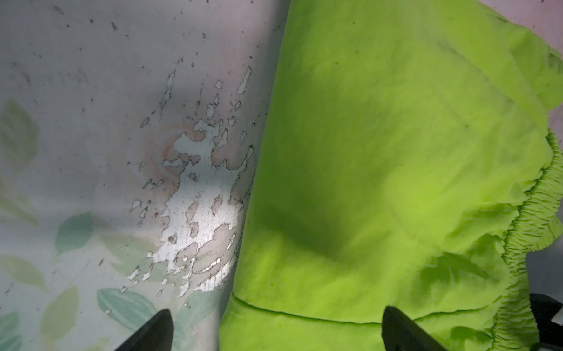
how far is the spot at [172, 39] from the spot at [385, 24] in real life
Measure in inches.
I'd say 4.6 inches.
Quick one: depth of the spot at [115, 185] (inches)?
4.9 inches from the camera.
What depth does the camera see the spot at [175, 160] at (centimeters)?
The camera is 13.1 centimeters from the spot at [175, 160].
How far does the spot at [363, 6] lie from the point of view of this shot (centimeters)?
Maybe 12.5 centimeters.
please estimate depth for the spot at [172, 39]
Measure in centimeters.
Estimated at 12.3 centimeters.
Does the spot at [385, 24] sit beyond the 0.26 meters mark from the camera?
No.
